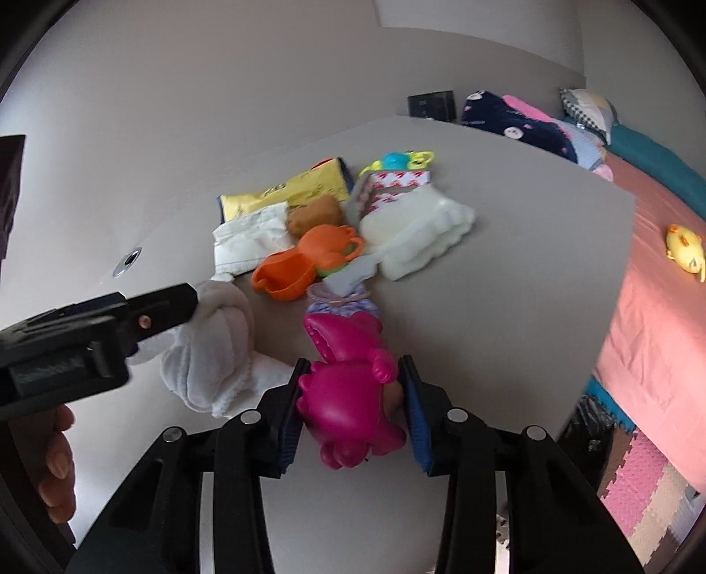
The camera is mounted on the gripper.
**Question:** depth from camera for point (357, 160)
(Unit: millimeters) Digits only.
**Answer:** 329

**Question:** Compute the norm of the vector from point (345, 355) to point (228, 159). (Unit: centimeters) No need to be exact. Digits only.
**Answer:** 41

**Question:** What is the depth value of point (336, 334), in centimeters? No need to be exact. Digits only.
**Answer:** 11

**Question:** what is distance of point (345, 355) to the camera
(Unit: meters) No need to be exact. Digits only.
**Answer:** 0.10

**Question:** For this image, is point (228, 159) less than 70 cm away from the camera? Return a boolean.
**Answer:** True

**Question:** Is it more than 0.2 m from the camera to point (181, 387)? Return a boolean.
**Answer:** False

